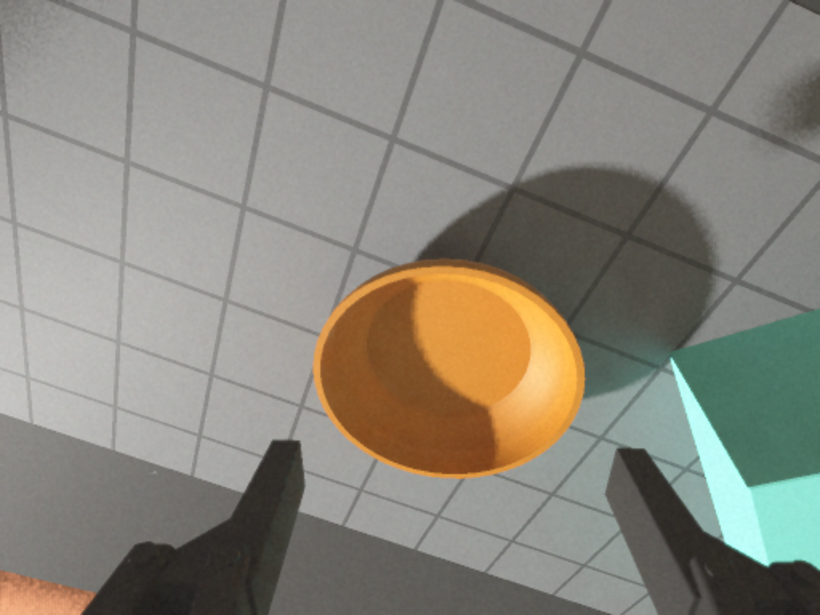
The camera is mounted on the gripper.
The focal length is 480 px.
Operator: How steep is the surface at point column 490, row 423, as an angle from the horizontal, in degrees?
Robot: 41
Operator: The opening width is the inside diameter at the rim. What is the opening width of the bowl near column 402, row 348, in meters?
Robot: 0.089
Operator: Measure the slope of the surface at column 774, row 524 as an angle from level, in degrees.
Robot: 0
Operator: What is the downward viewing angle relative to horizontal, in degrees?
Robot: 58
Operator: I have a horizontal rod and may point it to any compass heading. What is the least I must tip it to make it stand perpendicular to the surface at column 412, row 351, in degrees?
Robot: 90
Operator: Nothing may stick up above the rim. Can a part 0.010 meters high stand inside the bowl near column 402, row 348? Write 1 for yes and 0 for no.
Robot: 1
